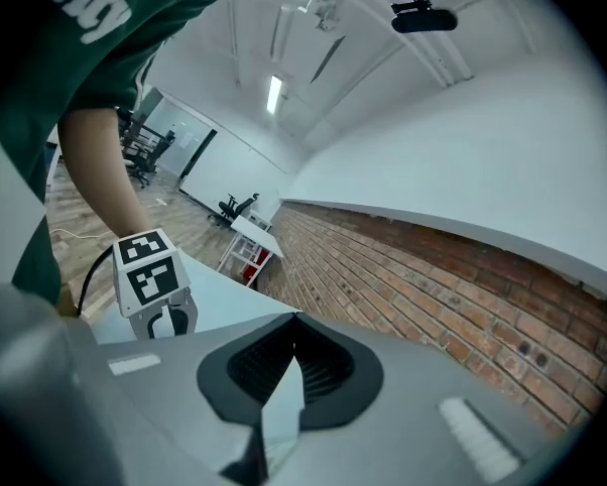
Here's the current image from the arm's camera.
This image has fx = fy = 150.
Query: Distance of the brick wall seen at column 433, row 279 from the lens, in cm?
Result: That's 49.1 centimetres.
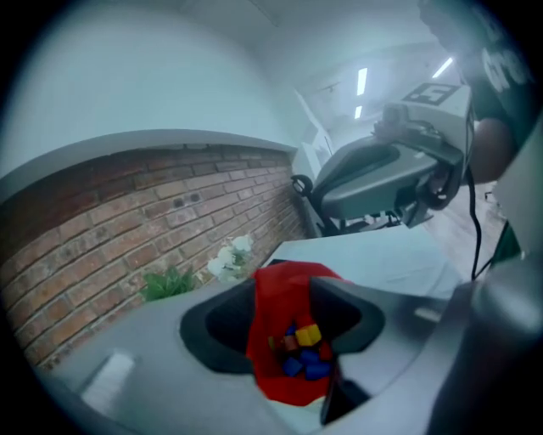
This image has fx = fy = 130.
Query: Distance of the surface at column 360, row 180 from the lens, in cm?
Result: That's 8.2 centimetres.
